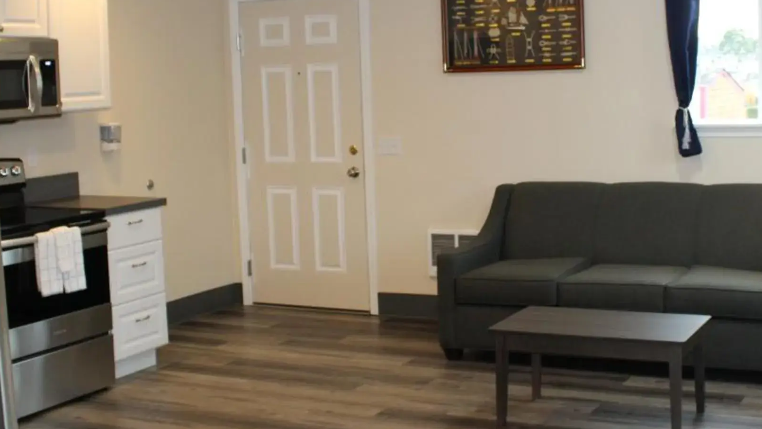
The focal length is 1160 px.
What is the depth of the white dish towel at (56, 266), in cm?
532.0
